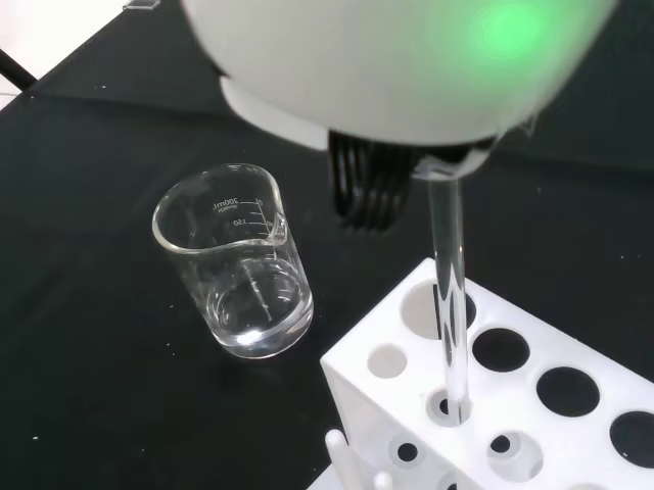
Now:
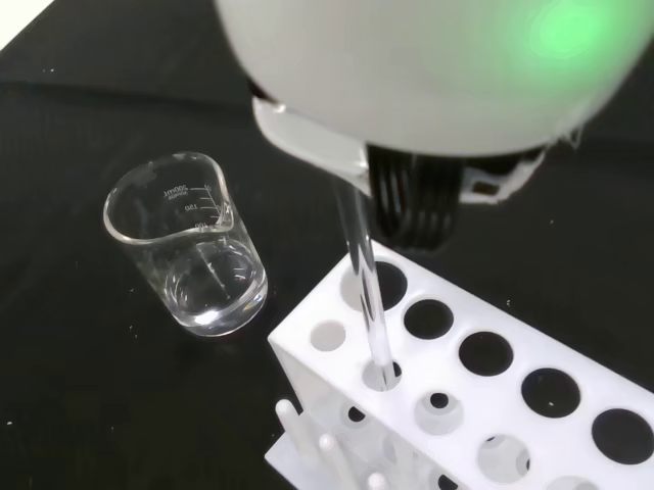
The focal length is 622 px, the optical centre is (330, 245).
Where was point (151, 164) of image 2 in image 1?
[205, 174]
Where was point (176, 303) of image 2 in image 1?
[217, 321]
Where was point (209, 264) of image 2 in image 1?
[254, 283]
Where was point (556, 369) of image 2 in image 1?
[648, 412]
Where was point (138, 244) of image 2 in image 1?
[186, 253]
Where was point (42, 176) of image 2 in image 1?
[88, 188]
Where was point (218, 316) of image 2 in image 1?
[260, 338]
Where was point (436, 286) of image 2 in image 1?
[510, 314]
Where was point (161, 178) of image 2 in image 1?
[213, 189]
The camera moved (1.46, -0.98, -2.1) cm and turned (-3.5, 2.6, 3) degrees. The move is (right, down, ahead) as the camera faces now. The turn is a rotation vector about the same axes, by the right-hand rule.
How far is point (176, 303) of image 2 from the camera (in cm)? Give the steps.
Match in image 1: (217, 321)
Lens distortion: small
With the camera's turn undone = (217, 321) rotated by (3.5, -2.6, -3) degrees = (192, 290)
Parallax in x = 192 - 176 = 16 px
Pixels from centre = 192 - 330 = -138 px
Depth = (focal length * move right - pixels from centre * move ahead) / parallax = (622 * 1.46 - (-138) * (-2.1)) / 16 = (908.12 - 289.8) / 16 = 618.32 / 16 = 38.6 cm
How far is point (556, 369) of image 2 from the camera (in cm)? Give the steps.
Match in image 1: (648, 412)
Lens distortion: small
With the camera's turn undone = (648, 412) rotated by (3.5, -2.6, -3) degrees = (616, 353)
Parallax in x = 616 - 556 = 60 px
Pixels from centre = 616 - 330 = 286 px
Depth = (focal length * move right - pixels from centre * move ahead) / parallax = (622 * 1.46 - 286 * (-2.1)) / 60 = (908.12 - (-600.6)) / 60 = 1508.72 / 60 = 25.1 cm
